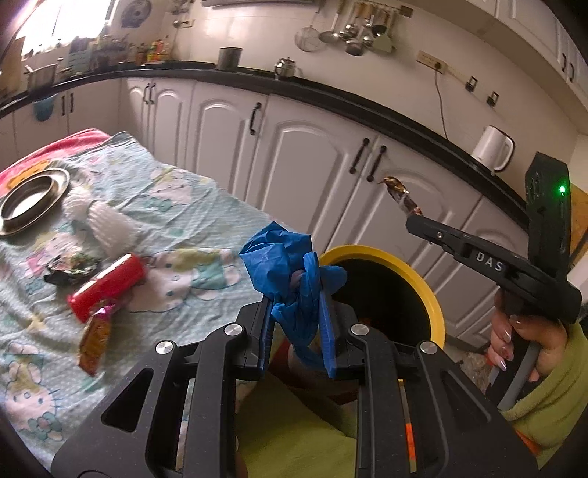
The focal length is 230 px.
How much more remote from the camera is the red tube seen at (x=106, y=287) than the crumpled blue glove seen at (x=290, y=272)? 4.8 cm
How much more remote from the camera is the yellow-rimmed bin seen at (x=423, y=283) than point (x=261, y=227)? 7.5 cm
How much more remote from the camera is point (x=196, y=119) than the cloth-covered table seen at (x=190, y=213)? 55.3 cm
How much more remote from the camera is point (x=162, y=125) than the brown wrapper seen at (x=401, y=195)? 75.7 cm
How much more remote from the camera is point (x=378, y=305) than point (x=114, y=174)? 16.0 cm
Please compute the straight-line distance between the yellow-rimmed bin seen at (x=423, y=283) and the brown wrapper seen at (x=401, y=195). 28.8 cm
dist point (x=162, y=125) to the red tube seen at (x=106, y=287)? 114.6 cm
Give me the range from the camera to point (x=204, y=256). 24.5 cm
